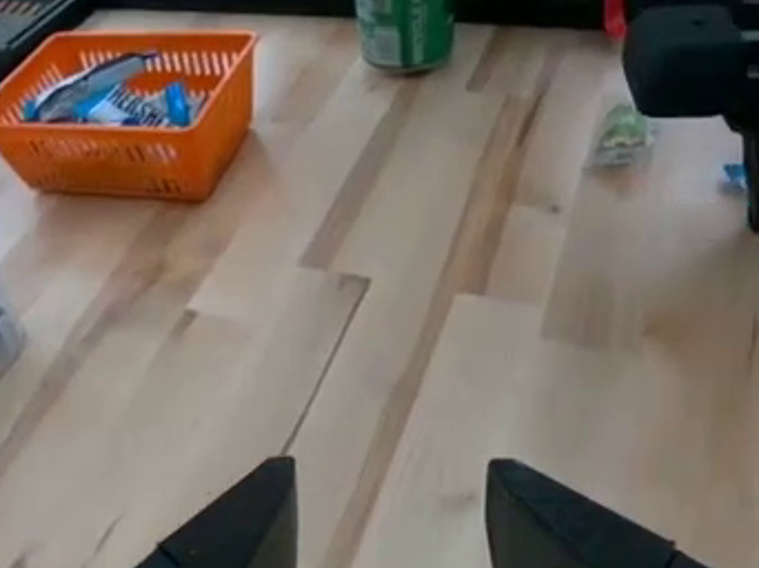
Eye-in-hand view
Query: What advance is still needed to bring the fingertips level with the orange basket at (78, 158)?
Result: Around 34 cm to go.
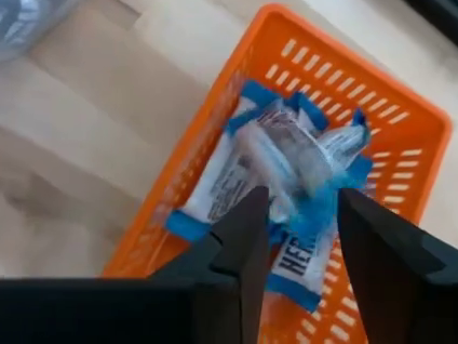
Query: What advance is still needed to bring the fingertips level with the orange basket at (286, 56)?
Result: Around 9 cm to go.
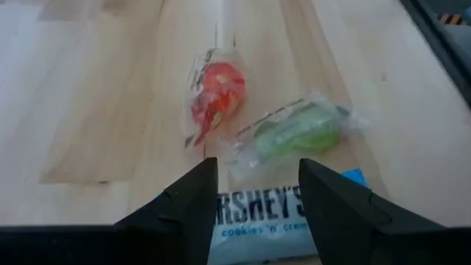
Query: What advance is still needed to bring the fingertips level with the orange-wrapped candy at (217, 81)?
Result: Around 4 cm to go.
